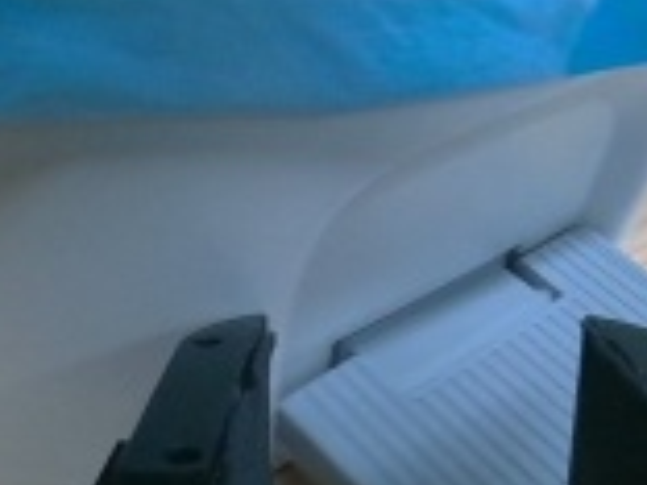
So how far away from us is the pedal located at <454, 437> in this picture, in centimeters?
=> That's 12.9 cm.
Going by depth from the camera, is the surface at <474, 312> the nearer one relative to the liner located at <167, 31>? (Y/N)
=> N
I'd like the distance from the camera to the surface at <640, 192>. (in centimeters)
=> Roughly 15.7 cm from the viewpoint.
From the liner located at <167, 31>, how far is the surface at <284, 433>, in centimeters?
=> Just about 7.7 cm.
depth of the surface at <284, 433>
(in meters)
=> The camera is 0.133 m from the surface at <284, 433>.
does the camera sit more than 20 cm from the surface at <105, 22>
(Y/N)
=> N
